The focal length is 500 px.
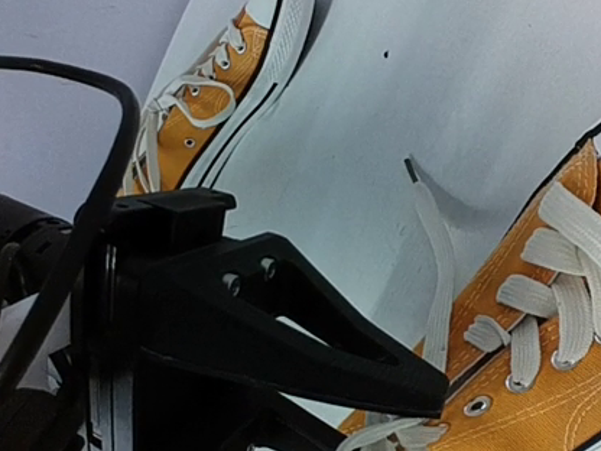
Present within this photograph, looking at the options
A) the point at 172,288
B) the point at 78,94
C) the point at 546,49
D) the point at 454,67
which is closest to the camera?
the point at 172,288

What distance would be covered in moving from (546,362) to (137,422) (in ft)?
0.41

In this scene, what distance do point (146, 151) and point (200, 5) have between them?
29.0 centimetres

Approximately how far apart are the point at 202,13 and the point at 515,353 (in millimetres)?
551

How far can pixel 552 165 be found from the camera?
196 mm

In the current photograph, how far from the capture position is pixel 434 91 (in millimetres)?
258

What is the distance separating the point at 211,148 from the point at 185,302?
0.30 m

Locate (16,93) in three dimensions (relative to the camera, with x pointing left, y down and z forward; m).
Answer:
(0.382, -0.174, 0.579)

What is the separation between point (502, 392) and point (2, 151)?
67.7 cm

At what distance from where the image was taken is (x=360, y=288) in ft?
0.89

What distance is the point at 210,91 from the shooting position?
367mm

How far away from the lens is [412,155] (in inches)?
10.29

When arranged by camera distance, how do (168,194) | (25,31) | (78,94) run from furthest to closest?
1. (78,94)
2. (25,31)
3. (168,194)

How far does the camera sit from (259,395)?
0.17m

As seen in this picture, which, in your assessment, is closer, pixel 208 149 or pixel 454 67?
pixel 454 67

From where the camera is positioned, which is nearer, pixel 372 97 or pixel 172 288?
pixel 172 288

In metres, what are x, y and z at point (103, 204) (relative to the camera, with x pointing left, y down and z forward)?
(0.051, -0.005, 0.121)

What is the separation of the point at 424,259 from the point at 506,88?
94 mm

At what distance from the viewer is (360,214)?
0.931 feet

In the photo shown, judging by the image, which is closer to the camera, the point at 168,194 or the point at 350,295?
the point at 168,194

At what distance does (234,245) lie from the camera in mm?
147

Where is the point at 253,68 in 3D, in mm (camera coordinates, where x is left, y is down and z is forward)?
(36, -116, 356)

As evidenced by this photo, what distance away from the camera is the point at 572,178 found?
14.5cm
